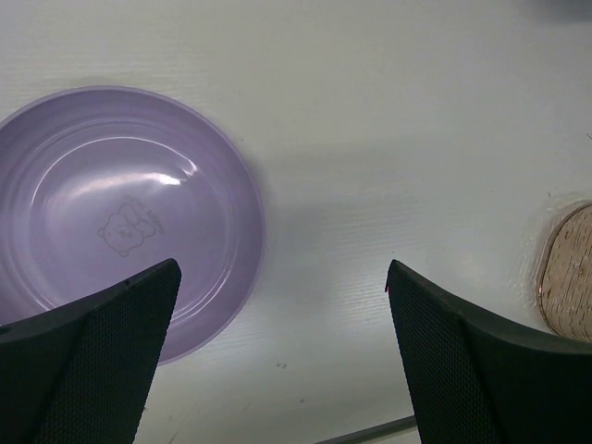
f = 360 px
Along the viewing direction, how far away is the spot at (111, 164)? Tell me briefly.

Roughly 26.3 centimetres.

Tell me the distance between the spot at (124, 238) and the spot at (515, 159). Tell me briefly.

~35.1 centimetres

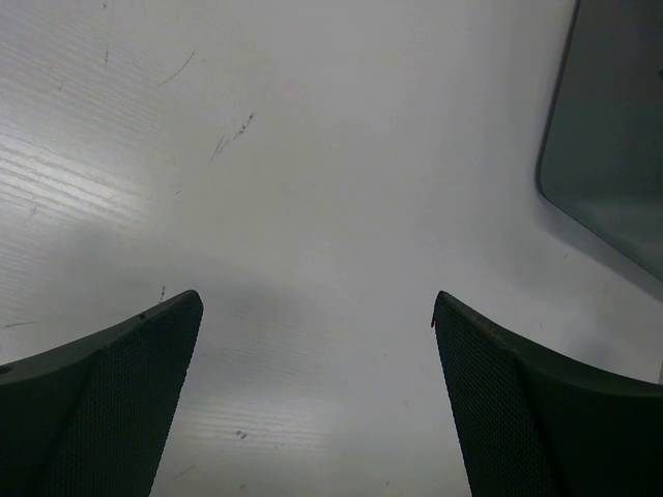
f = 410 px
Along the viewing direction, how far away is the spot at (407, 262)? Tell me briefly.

Roughly 37.0 centimetres.

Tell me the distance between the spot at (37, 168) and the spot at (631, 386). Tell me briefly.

~27.6 centimetres

